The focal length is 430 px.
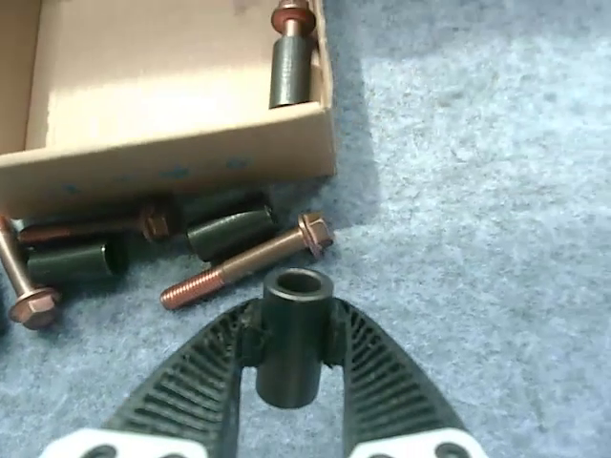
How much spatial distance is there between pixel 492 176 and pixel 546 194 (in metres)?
0.022

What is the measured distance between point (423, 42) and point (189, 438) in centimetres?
19.0

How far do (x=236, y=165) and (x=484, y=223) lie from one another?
0.336 feet

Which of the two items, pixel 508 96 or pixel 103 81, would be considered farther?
pixel 103 81

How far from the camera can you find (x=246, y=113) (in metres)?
0.200

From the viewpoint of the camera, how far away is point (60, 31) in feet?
0.748

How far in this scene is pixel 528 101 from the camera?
0.187m

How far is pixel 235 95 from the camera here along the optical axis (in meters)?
0.204

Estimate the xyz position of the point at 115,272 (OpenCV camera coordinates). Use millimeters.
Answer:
(-85, 18, 182)

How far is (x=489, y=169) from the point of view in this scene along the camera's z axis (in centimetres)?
18.1

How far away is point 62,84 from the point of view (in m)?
0.219

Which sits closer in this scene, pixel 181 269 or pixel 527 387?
pixel 527 387

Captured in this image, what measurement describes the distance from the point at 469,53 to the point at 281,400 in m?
0.169

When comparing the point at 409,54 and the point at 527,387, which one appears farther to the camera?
the point at 409,54

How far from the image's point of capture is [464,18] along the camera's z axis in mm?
201

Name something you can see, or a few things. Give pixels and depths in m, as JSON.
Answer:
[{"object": "dark sleeve", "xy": [291, 372], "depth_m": 0.110}]

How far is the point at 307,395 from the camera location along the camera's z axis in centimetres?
11.6

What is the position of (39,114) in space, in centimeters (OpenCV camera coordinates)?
(-13.8, -5.8, 21.5)
